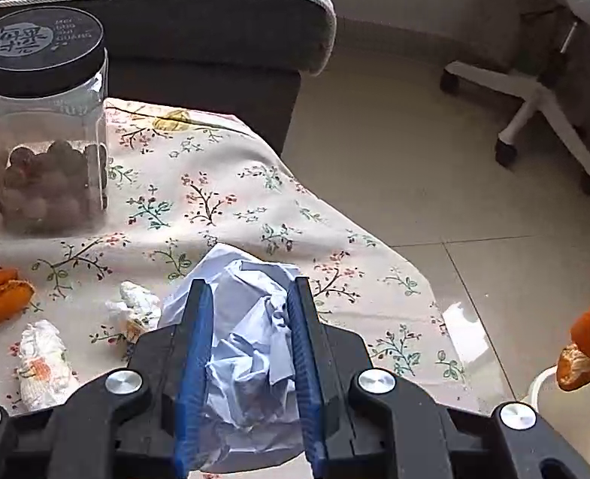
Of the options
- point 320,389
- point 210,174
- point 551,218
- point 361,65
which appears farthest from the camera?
point 361,65

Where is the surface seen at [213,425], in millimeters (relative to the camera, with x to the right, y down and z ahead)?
(-19, 46, 106)

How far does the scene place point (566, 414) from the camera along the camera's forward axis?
0.488 metres

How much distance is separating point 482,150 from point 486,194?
0.581 feet

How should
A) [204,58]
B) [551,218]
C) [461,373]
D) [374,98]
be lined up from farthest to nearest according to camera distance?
[374,98]
[551,218]
[204,58]
[461,373]

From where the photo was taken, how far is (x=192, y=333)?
0.099 metres

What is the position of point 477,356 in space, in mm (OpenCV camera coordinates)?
(302, 198, 710)

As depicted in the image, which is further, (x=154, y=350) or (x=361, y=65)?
(x=361, y=65)

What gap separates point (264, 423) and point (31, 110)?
24.6 centimetres

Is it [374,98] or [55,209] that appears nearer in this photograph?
[55,209]

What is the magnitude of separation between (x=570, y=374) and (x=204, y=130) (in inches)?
15.01

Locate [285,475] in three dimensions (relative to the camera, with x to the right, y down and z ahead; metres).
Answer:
(-0.003, 0.155, 0.276)

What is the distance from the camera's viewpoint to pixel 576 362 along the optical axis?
0.597ft

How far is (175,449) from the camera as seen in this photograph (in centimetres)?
7.1

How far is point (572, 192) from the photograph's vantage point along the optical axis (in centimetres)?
111.8

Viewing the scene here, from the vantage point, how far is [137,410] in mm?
77

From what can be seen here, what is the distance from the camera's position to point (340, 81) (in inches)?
45.54

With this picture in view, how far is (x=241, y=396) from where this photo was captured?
108 millimetres

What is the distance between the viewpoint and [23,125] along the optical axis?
0.258 meters

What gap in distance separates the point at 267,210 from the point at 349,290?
0.101 m

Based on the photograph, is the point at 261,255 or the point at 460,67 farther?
the point at 460,67

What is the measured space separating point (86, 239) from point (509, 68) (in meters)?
1.473

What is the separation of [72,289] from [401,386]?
301mm
